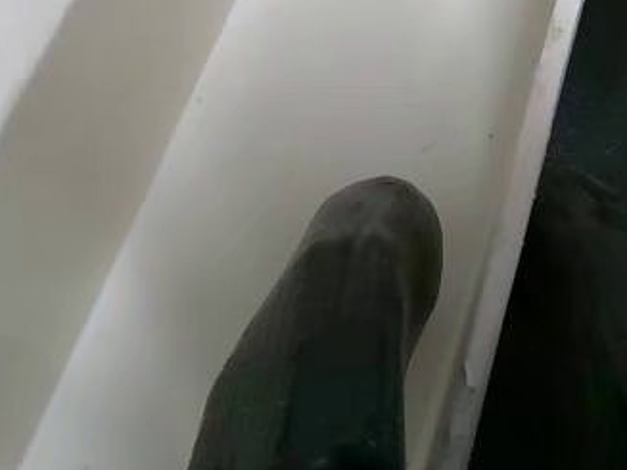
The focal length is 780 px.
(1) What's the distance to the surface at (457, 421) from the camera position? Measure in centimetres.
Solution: 7.4 cm
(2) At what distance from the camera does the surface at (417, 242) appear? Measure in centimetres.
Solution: 7.7 cm
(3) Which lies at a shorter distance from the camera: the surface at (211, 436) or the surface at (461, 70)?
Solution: the surface at (211, 436)
